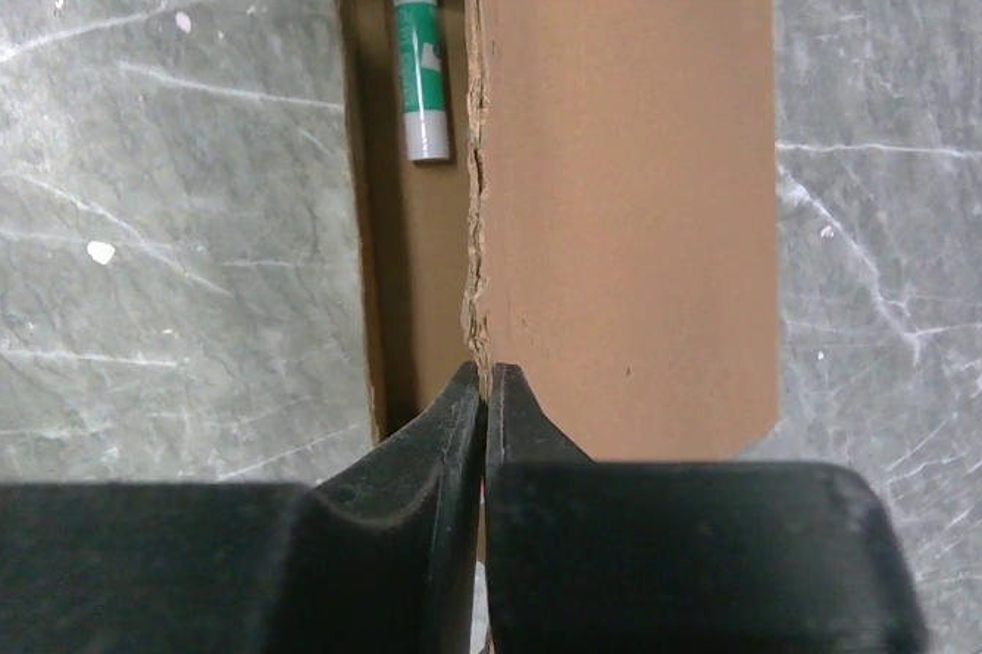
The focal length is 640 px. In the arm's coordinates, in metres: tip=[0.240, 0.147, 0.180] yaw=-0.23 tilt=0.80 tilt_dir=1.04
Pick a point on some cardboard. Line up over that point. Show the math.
Cardboard: at (622, 169)
Going straight down, the gripper lands at: (404, 297)
Error right in the picture ~ 0.099 m
Error up in the picture ~ 0.061 m
Picture right, in the arm's axes = (cos(yaw), sin(yaw)) = (cos(-0.23), sin(-0.23)) = (0.974, -0.228)
Picture up, in the arm's axes = (-sin(yaw), cos(yaw)) = (0.228, 0.974)
Move = error right * picture right + error up * picture up = 0.099 * (0.974, -0.228) + 0.061 * (0.228, 0.974) = (0.110, 0.037) m
New position = tip + move = (0.240, 0.147) + (0.110, 0.037) = (0.350, 0.184) m
Length of the move = sqrt(0.110**2 + 0.037**2) = 0.116 m
Lined up already (within 0.02 m)? 0.116 >= 0.02, so no
